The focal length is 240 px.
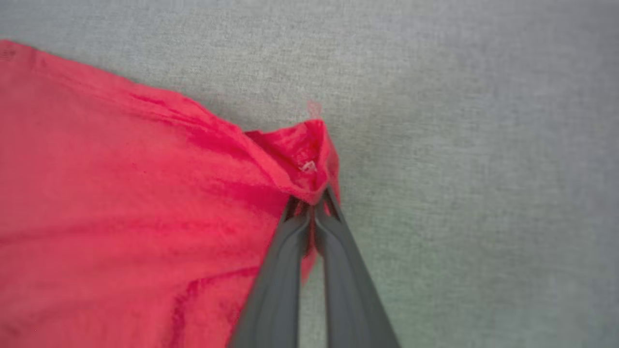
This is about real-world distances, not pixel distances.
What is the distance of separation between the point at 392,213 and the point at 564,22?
7.99 inches

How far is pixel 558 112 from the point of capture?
0.149 m

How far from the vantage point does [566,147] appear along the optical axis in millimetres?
146

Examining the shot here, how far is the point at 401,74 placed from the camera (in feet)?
0.509

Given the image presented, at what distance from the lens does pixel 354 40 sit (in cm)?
16.1

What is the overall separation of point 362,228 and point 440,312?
0.067 metres

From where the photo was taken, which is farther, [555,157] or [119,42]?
[119,42]

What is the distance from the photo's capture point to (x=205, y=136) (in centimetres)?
15.3

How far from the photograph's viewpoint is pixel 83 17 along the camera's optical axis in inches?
6.90

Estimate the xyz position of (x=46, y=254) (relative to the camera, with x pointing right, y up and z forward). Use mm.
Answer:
(-166, -53, 140)

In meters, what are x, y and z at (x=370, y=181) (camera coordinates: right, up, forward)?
(0.038, -0.006, 0.144)

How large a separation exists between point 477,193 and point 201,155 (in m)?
0.170

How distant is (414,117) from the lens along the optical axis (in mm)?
150

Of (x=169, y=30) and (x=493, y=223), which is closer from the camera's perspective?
(x=493, y=223)

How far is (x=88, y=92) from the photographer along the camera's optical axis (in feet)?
0.540

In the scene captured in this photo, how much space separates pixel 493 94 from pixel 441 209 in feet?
0.281

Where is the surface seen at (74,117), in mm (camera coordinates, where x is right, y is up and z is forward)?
(-164, 38, 159)

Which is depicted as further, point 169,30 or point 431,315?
point 169,30

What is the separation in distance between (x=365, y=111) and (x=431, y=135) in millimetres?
44

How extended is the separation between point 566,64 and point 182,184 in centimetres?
27.5

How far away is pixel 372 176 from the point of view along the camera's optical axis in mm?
144
